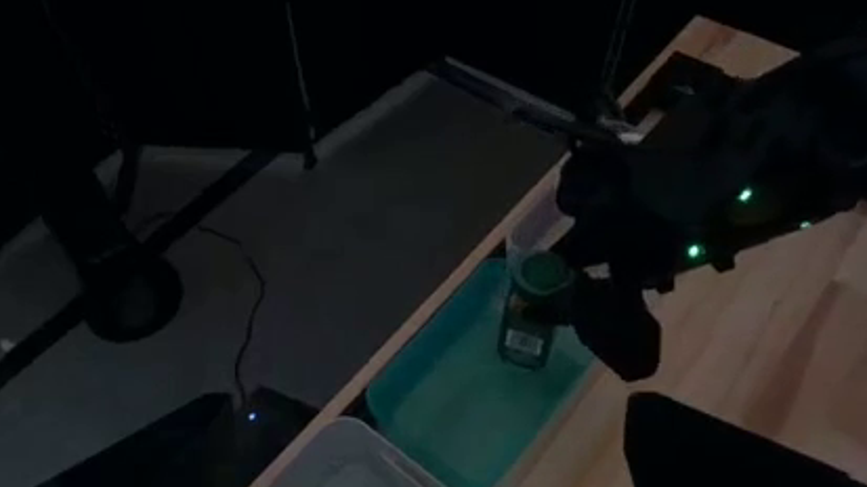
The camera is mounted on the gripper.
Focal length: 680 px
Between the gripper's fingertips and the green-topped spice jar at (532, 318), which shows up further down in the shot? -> The gripper's fingertips
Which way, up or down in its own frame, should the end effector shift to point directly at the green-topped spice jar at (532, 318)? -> Down
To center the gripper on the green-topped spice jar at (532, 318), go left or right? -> Right
